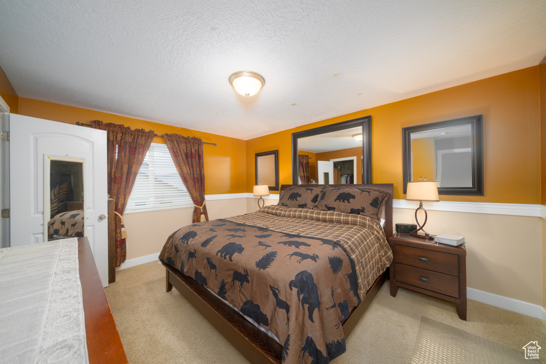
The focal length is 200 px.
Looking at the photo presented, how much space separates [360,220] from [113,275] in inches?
131

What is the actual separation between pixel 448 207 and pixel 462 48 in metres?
1.68

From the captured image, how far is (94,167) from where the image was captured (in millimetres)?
2557

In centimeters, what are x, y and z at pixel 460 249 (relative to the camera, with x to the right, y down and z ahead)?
(182, 65, 194)

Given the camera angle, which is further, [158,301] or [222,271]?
[158,301]

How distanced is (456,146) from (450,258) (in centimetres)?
131

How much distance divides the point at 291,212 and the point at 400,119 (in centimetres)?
200

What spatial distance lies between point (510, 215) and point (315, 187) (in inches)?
87.3

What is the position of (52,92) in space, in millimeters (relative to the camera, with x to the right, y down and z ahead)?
(-2679, -1088, 2438)

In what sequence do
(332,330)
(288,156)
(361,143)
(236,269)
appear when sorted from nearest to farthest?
(332,330) → (236,269) → (361,143) → (288,156)

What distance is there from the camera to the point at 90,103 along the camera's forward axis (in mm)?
2777

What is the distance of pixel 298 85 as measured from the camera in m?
2.38

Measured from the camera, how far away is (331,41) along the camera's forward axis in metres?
1.66

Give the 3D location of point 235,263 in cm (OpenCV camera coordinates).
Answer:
(-29, 63, 154)

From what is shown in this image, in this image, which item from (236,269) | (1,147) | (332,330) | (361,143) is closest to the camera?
(332,330)

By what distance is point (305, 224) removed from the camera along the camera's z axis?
248 cm

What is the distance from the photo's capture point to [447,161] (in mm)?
2434

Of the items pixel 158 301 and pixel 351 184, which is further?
pixel 351 184

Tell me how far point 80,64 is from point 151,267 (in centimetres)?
285

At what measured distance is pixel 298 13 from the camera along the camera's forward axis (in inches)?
55.0

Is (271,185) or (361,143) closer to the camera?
(361,143)

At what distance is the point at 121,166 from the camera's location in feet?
10.4

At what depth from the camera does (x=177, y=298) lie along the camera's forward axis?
2365 mm
